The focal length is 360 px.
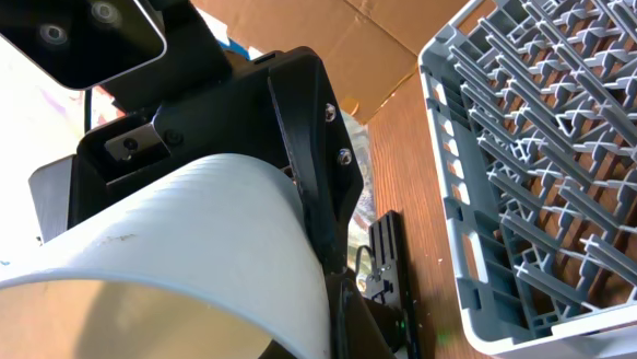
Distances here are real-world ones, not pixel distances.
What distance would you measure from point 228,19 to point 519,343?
32.25 inches

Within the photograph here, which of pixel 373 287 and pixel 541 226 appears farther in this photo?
pixel 373 287

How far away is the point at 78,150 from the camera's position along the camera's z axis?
0.483 ft

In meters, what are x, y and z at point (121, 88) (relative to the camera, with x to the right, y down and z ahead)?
(-0.082, -0.038, 0.149)

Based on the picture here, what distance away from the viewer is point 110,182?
0.154 meters

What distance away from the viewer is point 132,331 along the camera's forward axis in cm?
10.4

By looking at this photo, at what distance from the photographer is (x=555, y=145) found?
378 millimetres

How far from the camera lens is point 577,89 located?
15.85 inches

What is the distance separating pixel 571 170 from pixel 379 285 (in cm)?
29.6

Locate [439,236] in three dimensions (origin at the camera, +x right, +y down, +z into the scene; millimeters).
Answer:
(175, 83, 507)

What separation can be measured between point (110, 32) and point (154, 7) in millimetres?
17

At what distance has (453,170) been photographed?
458 mm

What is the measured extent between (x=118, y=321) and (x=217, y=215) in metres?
0.055

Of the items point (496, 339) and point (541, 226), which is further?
point (541, 226)

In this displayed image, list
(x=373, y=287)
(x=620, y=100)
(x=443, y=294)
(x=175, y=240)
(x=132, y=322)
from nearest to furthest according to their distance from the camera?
(x=175, y=240) < (x=132, y=322) < (x=620, y=100) < (x=443, y=294) < (x=373, y=287)

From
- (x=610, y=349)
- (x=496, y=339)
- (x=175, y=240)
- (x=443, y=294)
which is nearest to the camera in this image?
(x=175, y=240)

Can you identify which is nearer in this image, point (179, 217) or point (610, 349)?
point (179, 217)

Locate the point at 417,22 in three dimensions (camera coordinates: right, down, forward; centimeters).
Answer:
(20.7, -32.5, 73.0)

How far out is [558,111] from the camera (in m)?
0.411

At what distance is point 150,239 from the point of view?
0.062m

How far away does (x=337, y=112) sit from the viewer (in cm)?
14.8

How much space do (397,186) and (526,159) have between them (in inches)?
10.23

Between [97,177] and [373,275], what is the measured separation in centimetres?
47.2
